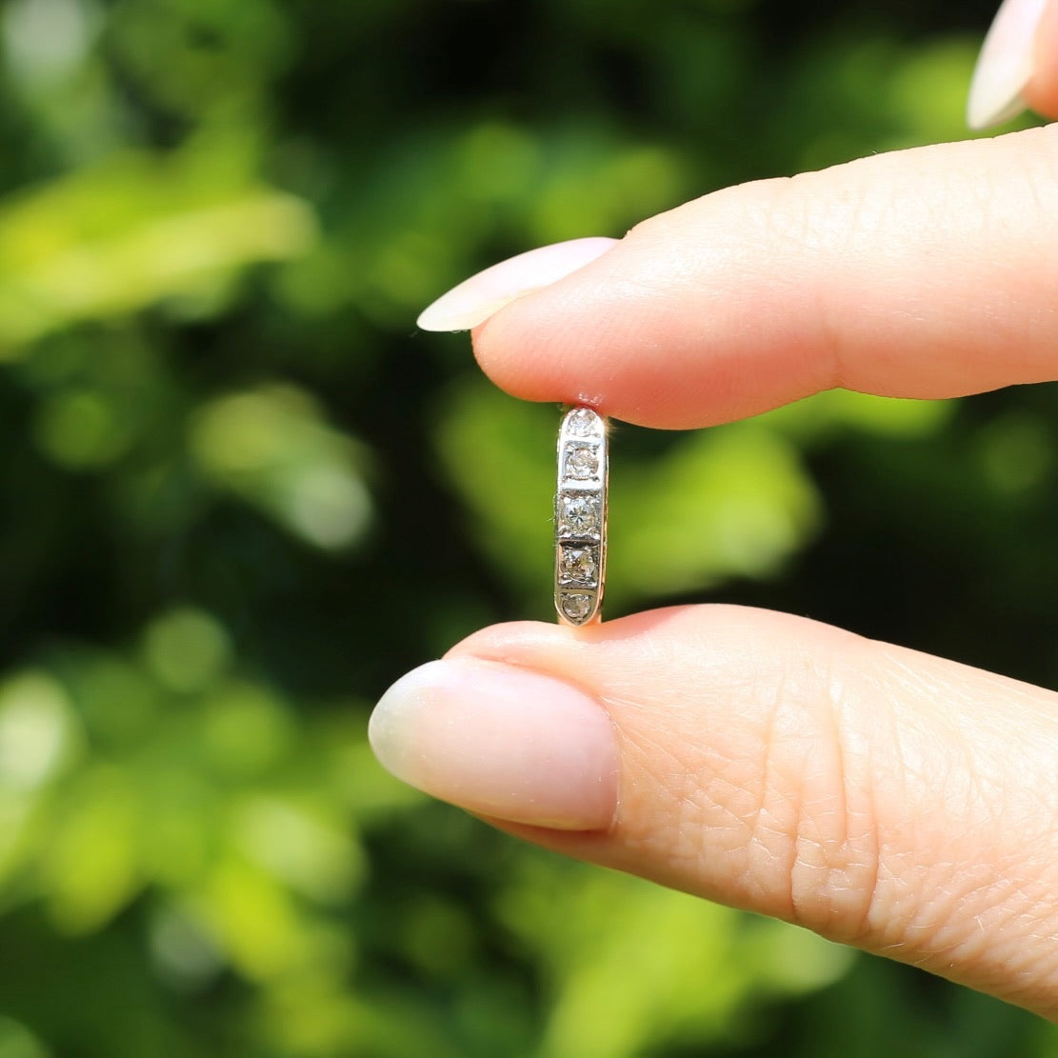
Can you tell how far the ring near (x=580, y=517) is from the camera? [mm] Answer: About 153 mm.
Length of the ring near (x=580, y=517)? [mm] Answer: About 18 mm.
